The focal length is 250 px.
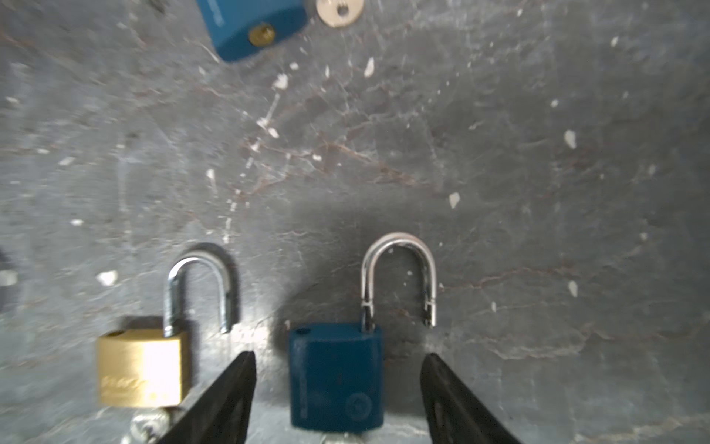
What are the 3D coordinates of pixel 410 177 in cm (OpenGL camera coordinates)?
(3.0, 1.8, -10.3)

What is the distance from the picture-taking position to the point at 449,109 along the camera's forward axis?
0.101 metres

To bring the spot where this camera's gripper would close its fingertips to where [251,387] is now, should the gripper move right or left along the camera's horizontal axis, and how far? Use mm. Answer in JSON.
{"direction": "left", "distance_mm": 30}

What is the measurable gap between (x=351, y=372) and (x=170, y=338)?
0.076m

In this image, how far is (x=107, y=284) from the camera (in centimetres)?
11.2

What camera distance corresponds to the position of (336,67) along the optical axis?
10.3 centimetres

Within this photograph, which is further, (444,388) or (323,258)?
(323,258)

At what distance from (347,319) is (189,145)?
0.098 metres

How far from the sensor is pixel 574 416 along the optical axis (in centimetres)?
10.3

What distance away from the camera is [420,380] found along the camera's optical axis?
3.88 inches

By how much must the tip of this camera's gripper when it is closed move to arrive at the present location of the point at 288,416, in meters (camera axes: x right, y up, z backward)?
(-0.021, -0.030, -0.016)

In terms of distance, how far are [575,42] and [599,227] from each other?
2.73 inches

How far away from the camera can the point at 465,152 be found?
102 mm

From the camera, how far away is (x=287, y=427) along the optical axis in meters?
0.110

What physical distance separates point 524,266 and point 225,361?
13.4 centimetres

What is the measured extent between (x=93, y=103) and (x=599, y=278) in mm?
226

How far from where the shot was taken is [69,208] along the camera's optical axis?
112mm

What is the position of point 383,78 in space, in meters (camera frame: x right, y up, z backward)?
(0.018, 0.055, -0.102)

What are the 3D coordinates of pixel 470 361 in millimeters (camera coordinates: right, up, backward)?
(56, -55, -105)

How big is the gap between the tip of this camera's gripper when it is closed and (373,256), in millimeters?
41

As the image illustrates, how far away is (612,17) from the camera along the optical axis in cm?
9.7

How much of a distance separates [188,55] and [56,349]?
0.459 feet

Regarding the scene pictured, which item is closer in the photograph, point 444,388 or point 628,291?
point 444,388

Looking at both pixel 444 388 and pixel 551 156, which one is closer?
pixel 444 388

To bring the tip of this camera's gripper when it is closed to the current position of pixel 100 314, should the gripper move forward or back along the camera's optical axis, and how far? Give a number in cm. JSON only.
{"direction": "forward", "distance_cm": 1.9}
